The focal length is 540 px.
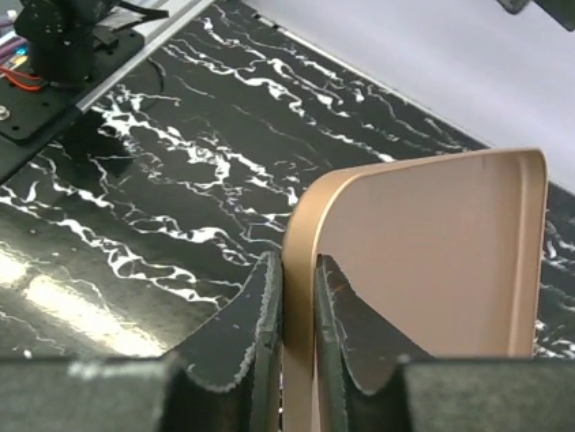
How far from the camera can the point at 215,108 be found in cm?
59.8

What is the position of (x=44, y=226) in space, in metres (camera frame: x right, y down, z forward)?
(-0.213, 0.009, 0.475)

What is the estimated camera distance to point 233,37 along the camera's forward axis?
66.7cm

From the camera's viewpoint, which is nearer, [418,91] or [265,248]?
[265,248]

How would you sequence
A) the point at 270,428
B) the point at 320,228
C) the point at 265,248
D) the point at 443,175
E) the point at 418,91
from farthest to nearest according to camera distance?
the point at 418,91 > the point at 265,248 > the point at 443,175 > the point at 320,228 > the point at 270,428

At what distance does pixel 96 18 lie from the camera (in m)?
0.475

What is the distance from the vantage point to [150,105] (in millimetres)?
577

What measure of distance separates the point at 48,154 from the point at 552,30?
0.567 m

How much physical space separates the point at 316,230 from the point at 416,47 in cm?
63.3

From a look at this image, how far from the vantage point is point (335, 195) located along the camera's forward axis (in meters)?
0.139

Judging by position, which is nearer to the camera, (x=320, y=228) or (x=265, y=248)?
(x=320, y=228)

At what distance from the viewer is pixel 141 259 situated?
48.1cm

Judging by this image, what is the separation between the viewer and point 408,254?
187 millimetres

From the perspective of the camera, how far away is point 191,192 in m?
0.531

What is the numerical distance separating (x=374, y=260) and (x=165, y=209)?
14.58 inches

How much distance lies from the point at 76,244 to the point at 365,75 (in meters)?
0.418

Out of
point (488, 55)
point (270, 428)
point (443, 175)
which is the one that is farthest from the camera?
point (488, 55)

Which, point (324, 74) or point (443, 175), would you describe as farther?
point (324, 74)

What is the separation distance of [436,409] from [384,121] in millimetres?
642

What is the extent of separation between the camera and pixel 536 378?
33mm

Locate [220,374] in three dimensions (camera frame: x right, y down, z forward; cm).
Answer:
(-0.9, 2.1, 7.1)

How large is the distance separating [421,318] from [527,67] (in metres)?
0.556

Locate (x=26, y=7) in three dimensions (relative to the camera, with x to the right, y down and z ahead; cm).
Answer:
(-22.5, -18.0, 45.9)
